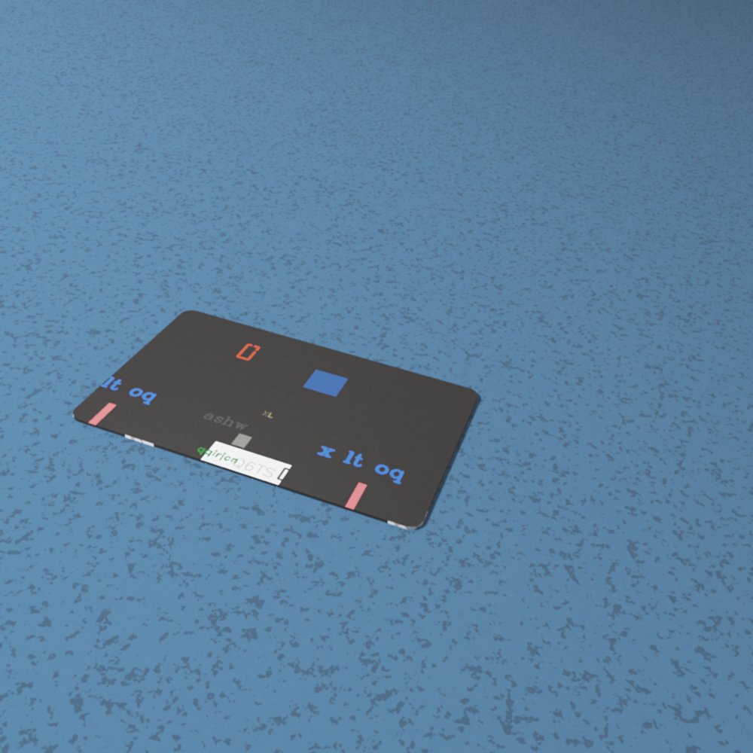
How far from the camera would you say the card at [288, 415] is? 20.0 cm
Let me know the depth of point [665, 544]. 17.8 cm
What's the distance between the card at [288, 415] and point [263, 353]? 2.7 cm
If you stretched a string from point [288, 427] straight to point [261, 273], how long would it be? 7.5 cm
